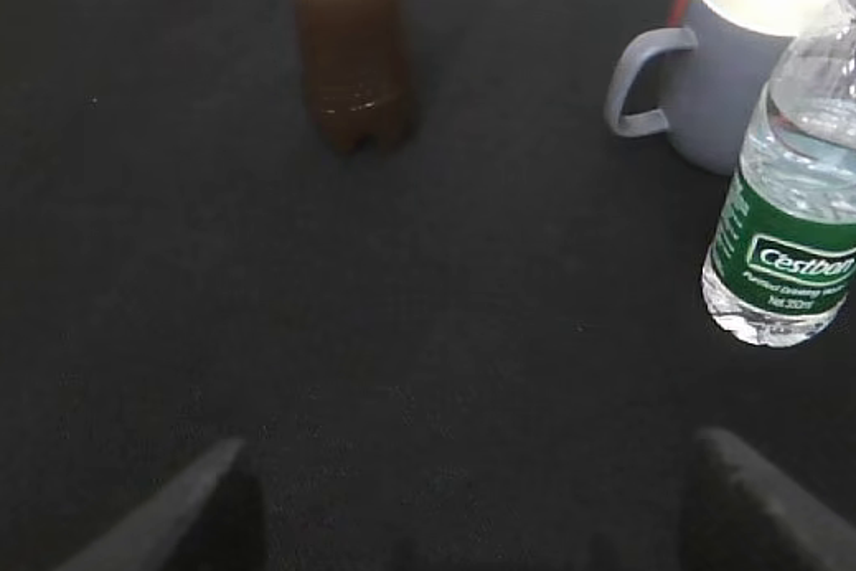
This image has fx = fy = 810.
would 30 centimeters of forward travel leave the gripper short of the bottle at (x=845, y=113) nope
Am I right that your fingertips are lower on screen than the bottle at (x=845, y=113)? yep
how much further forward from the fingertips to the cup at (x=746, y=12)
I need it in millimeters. 271 millimeters
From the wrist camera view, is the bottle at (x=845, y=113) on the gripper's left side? nope
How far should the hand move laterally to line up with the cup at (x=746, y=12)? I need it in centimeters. 12.1 centimeters to the right
